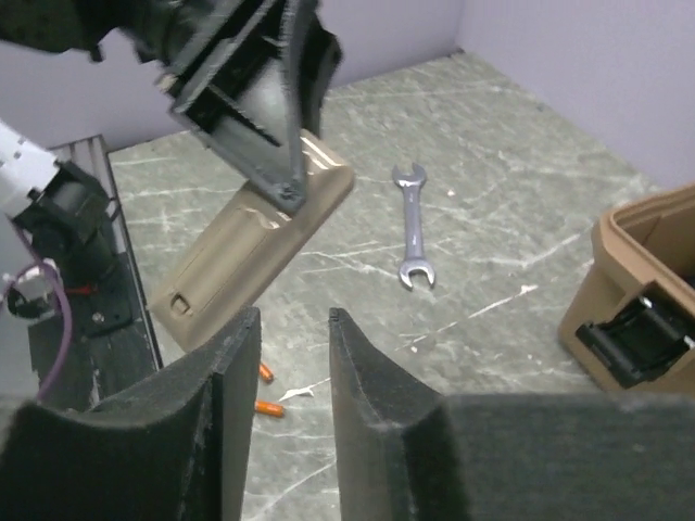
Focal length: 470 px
1. How far is the point at column 656, row 58 from where the picture was taken? Reply in plain English.
Close to 64.5 centimeters.
2. Depth of the point at column 136, row 233 from the viewer? Reply in plain English.
Around 61.9 centimeters.
3. Does the camera see the point at column 619, row 36 from a shorter distance than the point at column 11, row 30? Answer yes or no.
No
4. does the camera sit more than 10 centimeters from the point at column 244, row 252
Answer yes or no.
Yes
5. What is the distance between the camera and the point at column 436, row 381? Reply in plain English.
About 49.6 centimeters from the camera.
